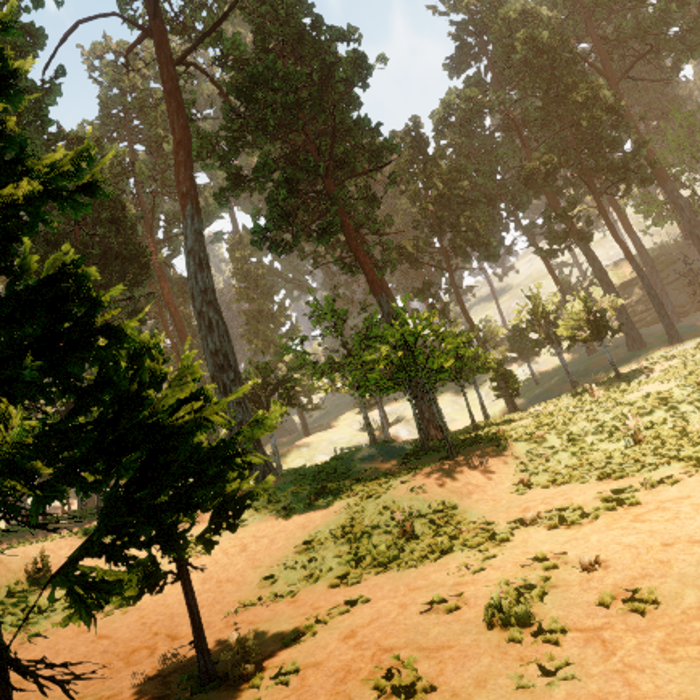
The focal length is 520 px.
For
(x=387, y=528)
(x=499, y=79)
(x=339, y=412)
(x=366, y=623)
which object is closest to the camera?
(x=366, y=623)

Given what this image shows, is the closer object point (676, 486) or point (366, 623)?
point (366, 623)

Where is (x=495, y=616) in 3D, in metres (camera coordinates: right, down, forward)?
(2.17, 3.96, 8.50)

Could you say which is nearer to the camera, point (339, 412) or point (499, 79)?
point (499, 79)

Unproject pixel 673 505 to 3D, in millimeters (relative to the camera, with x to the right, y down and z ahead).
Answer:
(6093, 2862, 10620)

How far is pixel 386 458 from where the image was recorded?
71.2 ft

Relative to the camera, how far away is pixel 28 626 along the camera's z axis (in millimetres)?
13411

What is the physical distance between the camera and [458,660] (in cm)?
762

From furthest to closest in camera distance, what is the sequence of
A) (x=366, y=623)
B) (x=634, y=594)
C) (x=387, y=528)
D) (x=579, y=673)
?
(x=387, y=528) → (x=366, y=623) → (x=634, y=594) → (x=579, y=673)

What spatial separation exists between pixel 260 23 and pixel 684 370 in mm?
28631

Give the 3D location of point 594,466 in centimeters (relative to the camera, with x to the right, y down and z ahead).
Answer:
(668, 311, 1516)

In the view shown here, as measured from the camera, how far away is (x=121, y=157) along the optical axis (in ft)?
125

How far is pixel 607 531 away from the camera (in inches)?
409

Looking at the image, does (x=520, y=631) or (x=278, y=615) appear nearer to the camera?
(x=520, y=631)

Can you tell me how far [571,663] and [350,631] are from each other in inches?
154

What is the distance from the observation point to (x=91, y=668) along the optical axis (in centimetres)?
1154

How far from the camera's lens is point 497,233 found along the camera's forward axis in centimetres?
4723

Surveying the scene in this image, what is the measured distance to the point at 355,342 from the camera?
1101 inches

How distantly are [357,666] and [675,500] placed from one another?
694 centimetres

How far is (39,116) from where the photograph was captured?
25.8 m

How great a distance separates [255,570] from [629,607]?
9.38 meters

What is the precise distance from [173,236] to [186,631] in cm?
3761

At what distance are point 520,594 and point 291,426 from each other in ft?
204
